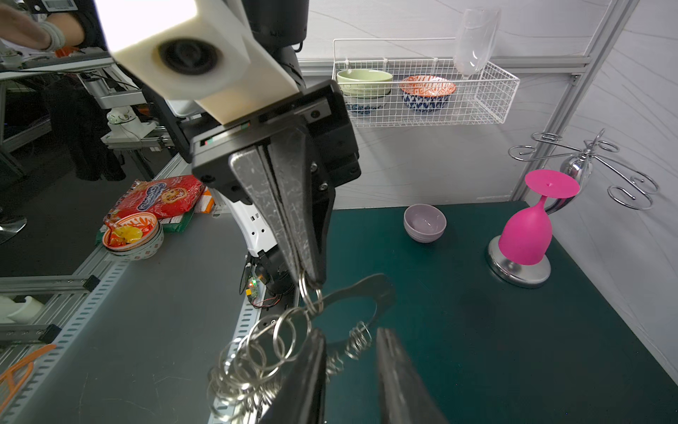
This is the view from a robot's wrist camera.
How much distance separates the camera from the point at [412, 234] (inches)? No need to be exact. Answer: 27
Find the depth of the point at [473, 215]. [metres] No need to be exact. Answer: 0.80
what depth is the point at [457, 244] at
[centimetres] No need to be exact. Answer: 71
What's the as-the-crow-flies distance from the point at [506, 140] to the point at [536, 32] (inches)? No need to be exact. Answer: 11
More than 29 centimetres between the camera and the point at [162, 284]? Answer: yep
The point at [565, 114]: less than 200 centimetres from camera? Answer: yep
